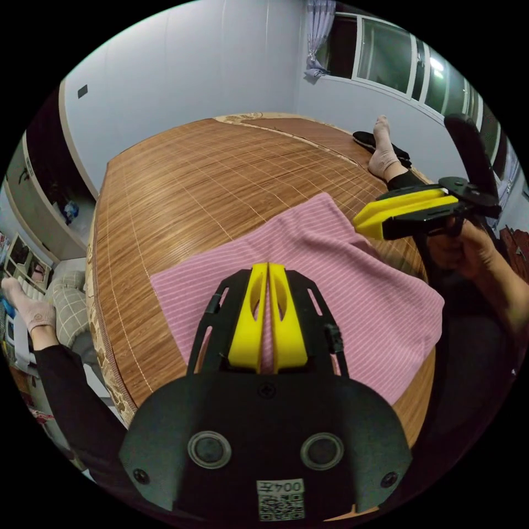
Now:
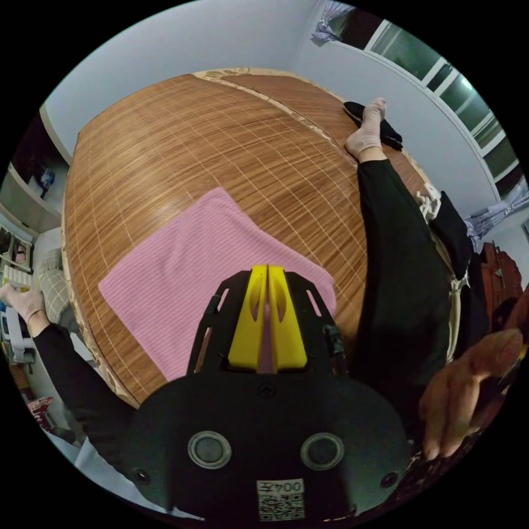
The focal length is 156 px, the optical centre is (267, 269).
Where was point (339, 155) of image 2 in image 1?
[370, 177]
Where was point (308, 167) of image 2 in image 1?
[352, 188]
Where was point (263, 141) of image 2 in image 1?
[306, 168]
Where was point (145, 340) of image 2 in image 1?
hidden
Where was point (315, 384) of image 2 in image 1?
on the gripper
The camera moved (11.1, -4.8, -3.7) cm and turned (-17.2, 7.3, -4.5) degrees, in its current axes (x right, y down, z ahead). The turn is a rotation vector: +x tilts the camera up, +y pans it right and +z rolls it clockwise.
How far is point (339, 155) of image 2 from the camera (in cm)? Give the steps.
In image 1: (370, 177)
Lens distortion: too large to triangulate
Depth by eye ~ 40.1 cm
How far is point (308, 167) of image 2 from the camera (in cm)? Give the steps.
In image 1: (352, 188)
Lens distortion: too large to triangulate
Depth by eye ~ 35.6 cm
